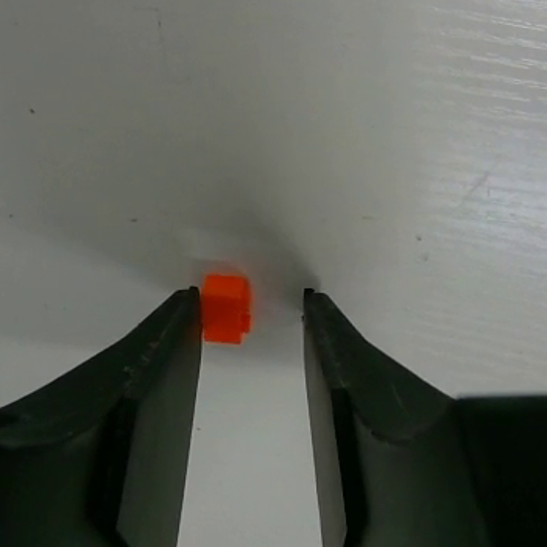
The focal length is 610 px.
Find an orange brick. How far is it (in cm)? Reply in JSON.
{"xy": [228, 309], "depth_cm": 14.6}
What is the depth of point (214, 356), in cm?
16.5
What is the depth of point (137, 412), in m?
0.081
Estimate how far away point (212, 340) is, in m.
0.151
